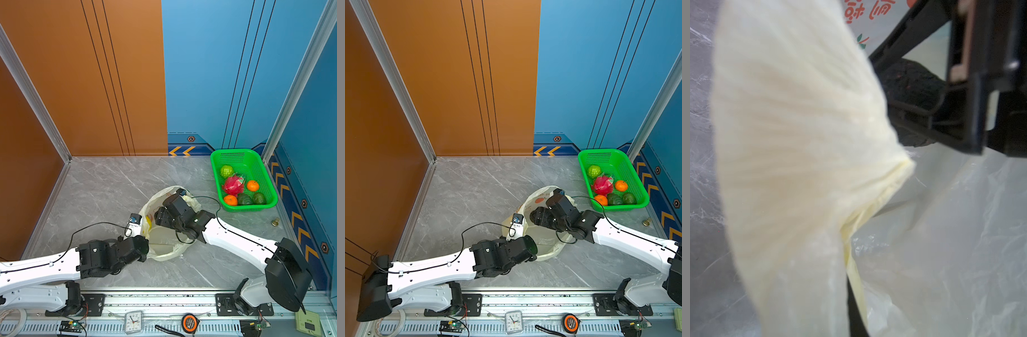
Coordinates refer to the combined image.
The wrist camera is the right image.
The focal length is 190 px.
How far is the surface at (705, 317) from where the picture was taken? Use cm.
About 18.5 cm.

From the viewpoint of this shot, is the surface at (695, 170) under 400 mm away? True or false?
True.

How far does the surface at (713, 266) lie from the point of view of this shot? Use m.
About 0.200 m.

